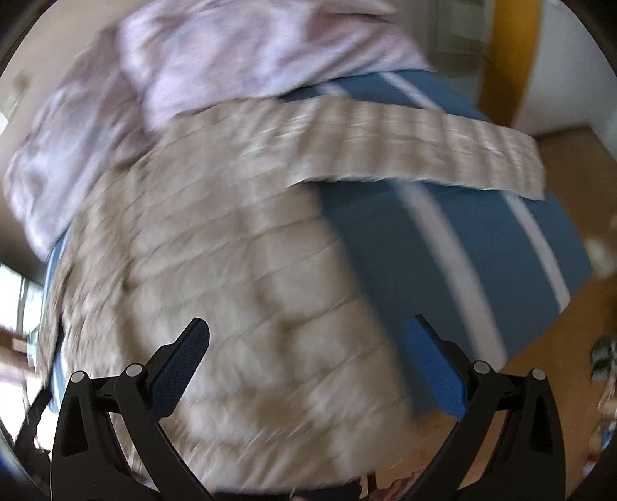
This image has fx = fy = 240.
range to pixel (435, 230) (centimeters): 24.5
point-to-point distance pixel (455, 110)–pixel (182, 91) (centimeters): 53.2
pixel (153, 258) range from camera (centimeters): 28.0
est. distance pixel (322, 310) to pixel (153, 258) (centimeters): 24.3
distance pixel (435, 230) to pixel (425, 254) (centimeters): 3.4
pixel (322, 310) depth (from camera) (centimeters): 20.4
